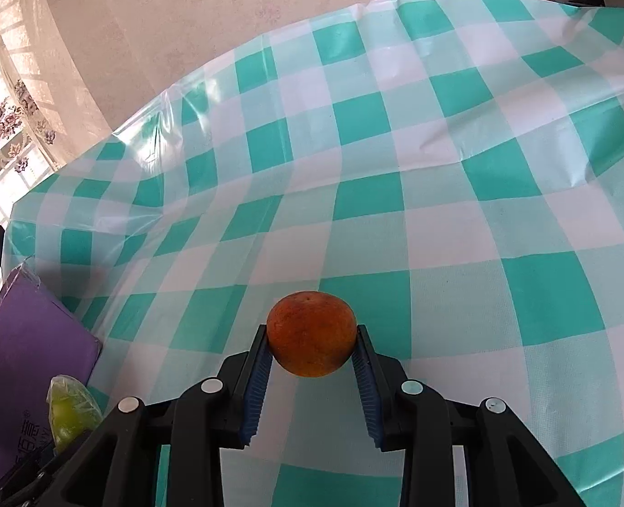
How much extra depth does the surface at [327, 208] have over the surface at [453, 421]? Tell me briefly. By about 16.9 cm.
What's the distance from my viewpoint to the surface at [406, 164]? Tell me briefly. The depth is 23.8 cm.
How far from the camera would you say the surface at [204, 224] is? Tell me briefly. 30.2 cm.
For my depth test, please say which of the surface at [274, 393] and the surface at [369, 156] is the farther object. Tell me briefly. That would be the surface at [369, 156].
